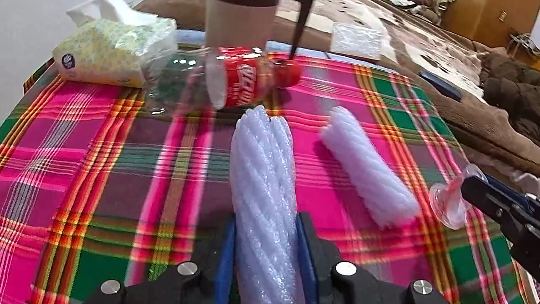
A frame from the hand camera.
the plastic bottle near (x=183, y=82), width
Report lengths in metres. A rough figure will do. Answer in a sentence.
Measured across, the plastic bottle near (x=183, y=82) comes to 0.05 metres.
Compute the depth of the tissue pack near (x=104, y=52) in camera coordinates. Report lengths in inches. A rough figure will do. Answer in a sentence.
Measured from the camera, the tissue pack near (x=104, y=52) is 8 inches away.
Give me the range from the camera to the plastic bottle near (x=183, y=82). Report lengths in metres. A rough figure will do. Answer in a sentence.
The plastic bottle near (x=183, y=82) lies at roughly 0.20 metres from the camera.
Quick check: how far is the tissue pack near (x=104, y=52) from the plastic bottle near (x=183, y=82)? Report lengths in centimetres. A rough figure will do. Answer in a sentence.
A straight line from the tissue pack near (x=104, y=52) to the plastic bottle near (x=183, y=82) would be 11 centimetres long.
